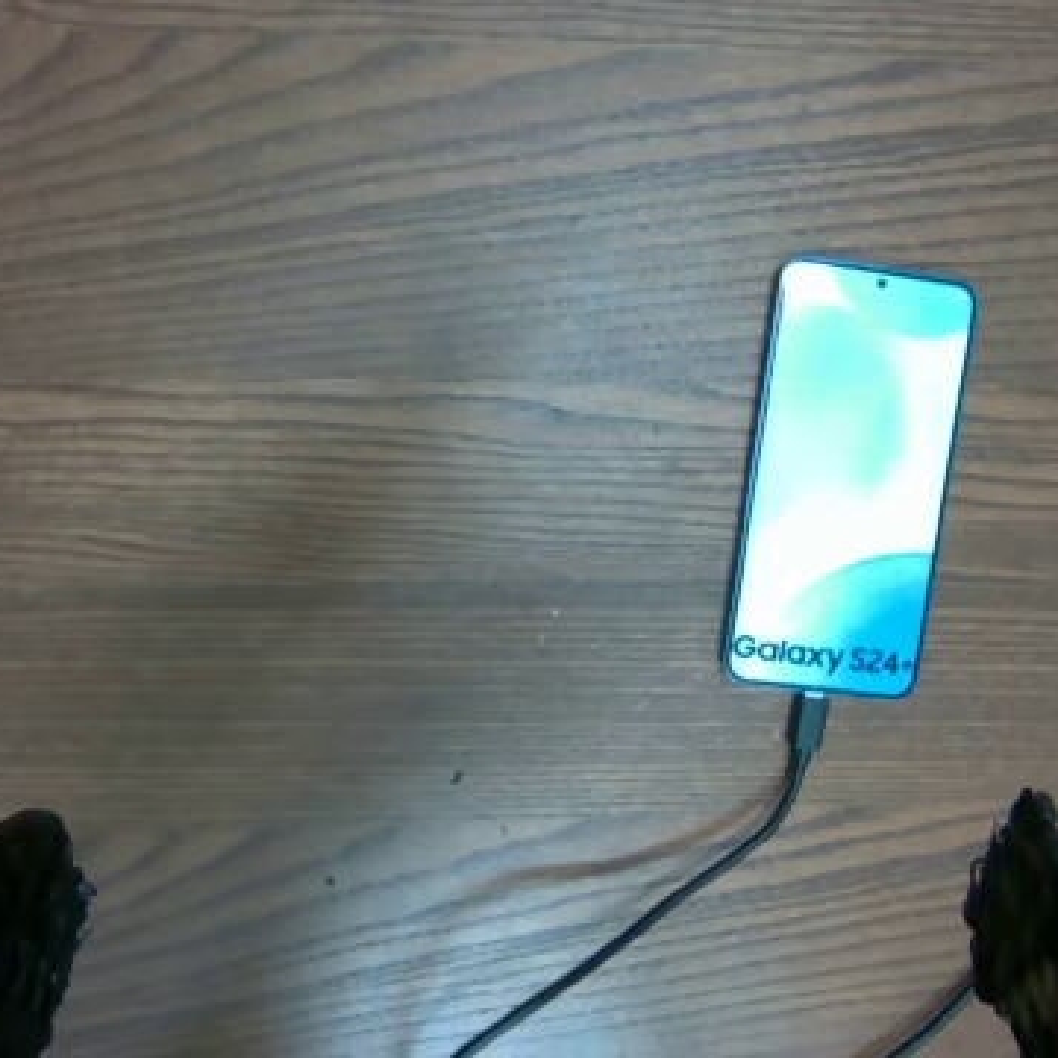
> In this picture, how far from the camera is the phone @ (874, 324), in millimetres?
350mm
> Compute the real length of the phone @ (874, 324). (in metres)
0.158m
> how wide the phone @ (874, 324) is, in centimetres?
7.6cm
